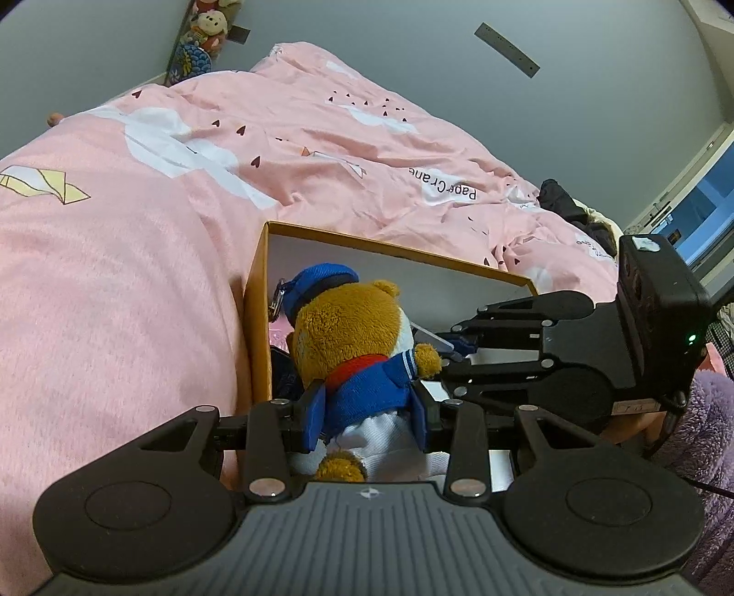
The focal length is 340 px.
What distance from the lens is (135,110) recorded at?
0.26 m

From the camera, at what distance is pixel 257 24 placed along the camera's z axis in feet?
4.14

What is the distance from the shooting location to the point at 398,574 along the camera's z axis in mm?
39

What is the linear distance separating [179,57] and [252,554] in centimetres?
201.5

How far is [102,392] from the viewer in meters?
0.09

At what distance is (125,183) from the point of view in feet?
0.56

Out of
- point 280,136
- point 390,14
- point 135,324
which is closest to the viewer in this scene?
point 135,324

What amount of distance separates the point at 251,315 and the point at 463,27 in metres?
1.87

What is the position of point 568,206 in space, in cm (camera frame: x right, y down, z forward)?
(63.1, -30.7, 91.5)

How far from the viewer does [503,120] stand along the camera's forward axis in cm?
163.9

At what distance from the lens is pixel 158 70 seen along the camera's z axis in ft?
3.96

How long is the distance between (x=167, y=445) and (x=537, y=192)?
1213 mm

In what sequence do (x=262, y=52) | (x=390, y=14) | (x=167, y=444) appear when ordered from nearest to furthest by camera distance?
(x=167, y=444) → (x=390, y=14) → (x=262, y=52)

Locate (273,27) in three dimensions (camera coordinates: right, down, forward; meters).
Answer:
(-0.506, -1.449, 1.289)

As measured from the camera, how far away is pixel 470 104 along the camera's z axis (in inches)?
62.84

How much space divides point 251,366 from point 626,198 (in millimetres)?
2656

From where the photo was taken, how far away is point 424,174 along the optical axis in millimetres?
638

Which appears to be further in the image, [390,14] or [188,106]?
[390,14]

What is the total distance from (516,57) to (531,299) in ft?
6.18

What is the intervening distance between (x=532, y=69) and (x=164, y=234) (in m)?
2.04

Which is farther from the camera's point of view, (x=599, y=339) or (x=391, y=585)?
(x=599, y=339)

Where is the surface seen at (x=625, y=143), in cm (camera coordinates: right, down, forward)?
(168.0, -105.3, 156.7)

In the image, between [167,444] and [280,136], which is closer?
[167,444]
